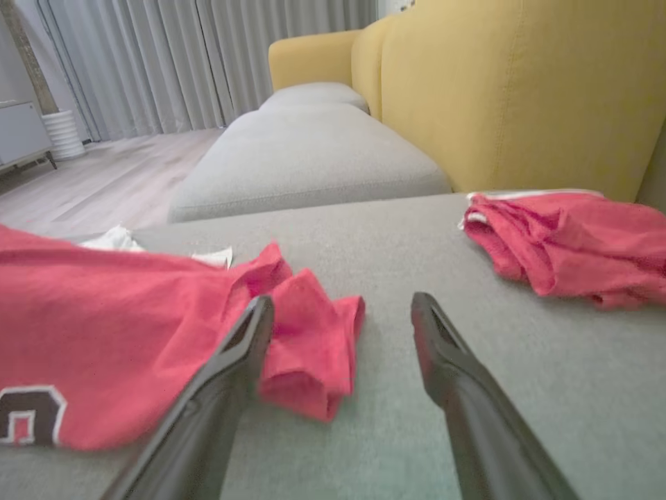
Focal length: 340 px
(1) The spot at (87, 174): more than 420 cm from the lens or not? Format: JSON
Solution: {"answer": false}
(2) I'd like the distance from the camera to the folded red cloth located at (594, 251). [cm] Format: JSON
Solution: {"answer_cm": 22.5}
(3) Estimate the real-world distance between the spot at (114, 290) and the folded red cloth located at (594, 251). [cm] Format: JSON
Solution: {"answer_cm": 30.4}
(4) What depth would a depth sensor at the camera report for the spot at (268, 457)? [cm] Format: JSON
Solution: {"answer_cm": 15.9}
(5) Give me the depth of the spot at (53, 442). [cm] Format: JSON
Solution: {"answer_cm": 16.6}
